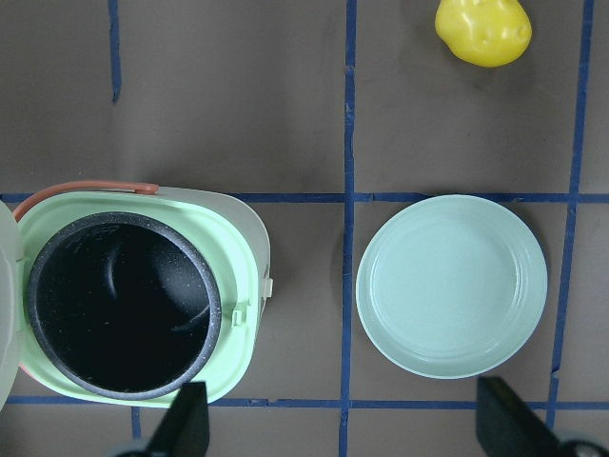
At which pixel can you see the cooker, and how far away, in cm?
[237, 286], 31cm
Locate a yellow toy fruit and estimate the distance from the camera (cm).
[481, 29], 41cm
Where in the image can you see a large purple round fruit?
This image doesn't seem to have a large purple round fruit in it.
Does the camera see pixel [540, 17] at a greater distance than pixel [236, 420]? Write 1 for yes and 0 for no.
0
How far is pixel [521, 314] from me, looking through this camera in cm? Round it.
I'd say 48cm.
